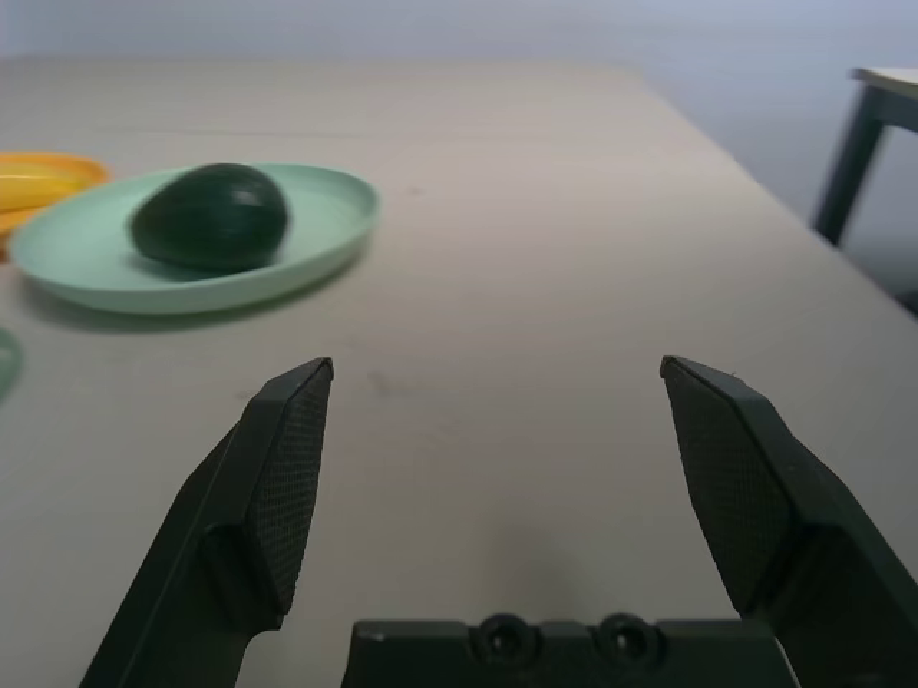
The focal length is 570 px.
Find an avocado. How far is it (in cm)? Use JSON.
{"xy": [210, 215], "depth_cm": 25.1}
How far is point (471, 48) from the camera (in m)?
0.779
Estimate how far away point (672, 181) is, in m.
0.405
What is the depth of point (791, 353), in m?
0.235
